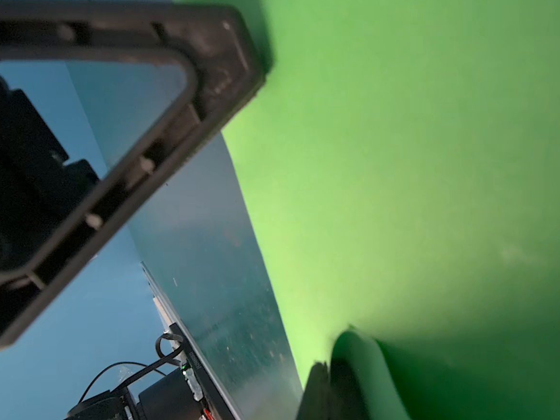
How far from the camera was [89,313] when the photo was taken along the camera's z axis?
0.64m

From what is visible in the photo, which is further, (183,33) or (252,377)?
(252,377)

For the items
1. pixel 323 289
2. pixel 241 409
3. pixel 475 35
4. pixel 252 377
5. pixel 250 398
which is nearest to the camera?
pixel 475 35

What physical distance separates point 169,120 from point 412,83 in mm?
50

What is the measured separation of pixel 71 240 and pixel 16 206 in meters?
0.01

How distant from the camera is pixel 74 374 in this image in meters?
0.66

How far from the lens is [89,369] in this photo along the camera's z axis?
0.67 meters

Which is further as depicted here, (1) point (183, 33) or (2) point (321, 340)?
(2) point (321, 340)

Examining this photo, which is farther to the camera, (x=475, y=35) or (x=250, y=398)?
(x=250, y=398)

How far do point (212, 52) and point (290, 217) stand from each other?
45 millimetres

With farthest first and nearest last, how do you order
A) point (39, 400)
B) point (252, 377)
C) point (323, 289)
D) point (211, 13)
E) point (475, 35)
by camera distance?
point (39, 400) → point (252, 377) → point (323, 289) → point (211, 13) → point (475, 35)

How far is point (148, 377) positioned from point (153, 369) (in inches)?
1.27

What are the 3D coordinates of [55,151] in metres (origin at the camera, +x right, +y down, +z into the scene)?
(-0.057, -0.014, 0.091)

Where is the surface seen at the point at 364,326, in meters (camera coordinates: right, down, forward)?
(0.022, 0.028, 0.082)

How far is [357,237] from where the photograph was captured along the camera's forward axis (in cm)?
7.1

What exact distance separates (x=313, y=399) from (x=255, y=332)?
0.293 ft

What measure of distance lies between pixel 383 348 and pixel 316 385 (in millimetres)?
19

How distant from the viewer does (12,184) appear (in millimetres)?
81

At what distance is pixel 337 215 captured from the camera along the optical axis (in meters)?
0.07

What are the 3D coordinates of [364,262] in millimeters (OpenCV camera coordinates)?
(20, 11, 73)

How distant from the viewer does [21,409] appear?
63.0cm

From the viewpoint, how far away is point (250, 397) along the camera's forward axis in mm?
231

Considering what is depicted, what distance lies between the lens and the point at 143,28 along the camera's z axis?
0.214ft
